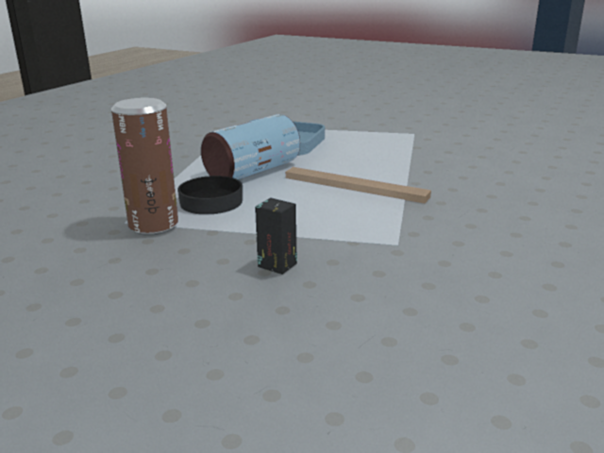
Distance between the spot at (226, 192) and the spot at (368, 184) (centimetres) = 17 cm
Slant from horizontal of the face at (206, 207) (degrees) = 87°
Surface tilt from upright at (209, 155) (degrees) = 0°
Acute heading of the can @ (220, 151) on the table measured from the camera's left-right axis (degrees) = 46°
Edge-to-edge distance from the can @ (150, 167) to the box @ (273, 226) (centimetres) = 12 cm
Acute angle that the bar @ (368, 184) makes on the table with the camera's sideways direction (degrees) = 28°
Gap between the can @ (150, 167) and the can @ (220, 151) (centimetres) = 10 cm
